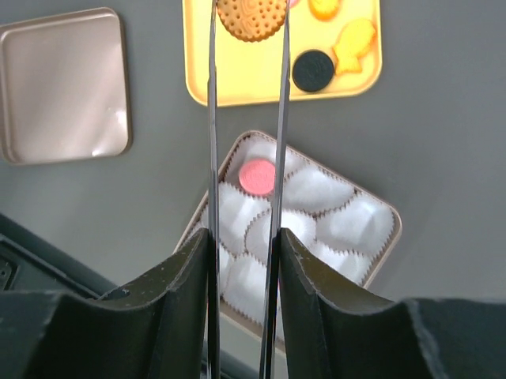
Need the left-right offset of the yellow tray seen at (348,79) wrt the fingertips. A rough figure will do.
Right: 0.11 m
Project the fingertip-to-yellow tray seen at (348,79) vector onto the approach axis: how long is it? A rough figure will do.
Approx. 0.24 m
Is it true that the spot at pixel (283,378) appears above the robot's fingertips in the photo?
No
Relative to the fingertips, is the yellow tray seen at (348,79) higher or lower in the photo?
Higher
